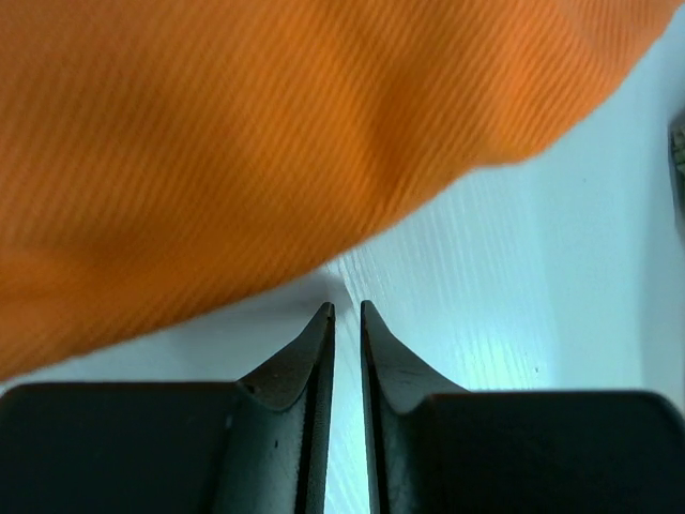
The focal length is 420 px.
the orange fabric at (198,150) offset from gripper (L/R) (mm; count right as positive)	-42
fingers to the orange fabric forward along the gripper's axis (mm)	22
